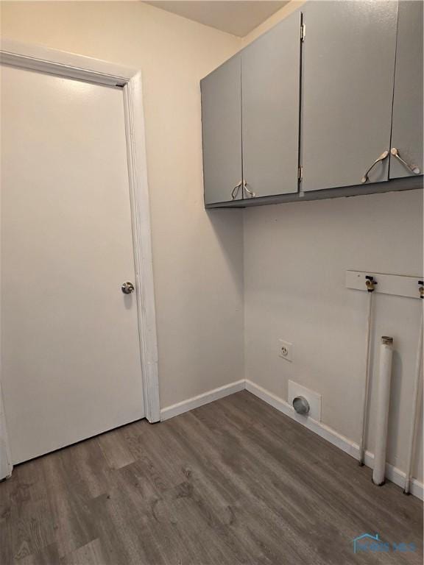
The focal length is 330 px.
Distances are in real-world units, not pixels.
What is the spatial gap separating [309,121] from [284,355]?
1.37 m

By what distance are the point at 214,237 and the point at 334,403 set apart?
4.05 ft

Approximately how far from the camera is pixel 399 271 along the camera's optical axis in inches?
56.8

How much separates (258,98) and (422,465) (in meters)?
1.85

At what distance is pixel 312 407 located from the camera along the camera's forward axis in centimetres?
194

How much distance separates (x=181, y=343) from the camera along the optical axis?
216 cm

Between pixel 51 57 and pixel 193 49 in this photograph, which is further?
pixel 193 49

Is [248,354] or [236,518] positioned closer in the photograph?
[236,518]

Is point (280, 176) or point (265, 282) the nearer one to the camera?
point (280, 176)

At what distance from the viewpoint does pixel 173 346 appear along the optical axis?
2.12 m

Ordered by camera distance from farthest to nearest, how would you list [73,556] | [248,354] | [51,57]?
[248,354] > [51,57] > [73,556]

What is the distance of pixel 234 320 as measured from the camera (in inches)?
93.6

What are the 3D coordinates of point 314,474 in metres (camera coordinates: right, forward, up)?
(0.51, 1.63, -0.96)

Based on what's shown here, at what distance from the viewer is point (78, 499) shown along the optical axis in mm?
1521

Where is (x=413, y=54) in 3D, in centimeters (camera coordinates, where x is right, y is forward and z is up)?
(63, 102, 72)

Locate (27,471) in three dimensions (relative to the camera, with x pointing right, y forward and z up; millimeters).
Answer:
(-966, 1713, -989)

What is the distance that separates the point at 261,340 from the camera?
2297mm

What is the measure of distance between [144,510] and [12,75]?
207 centimetres

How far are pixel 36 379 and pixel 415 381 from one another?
1.84m

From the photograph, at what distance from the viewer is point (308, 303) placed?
1.90 metres

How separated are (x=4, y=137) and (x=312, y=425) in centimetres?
223

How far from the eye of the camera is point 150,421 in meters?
2.09

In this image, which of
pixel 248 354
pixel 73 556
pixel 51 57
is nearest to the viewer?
pixel 73 556
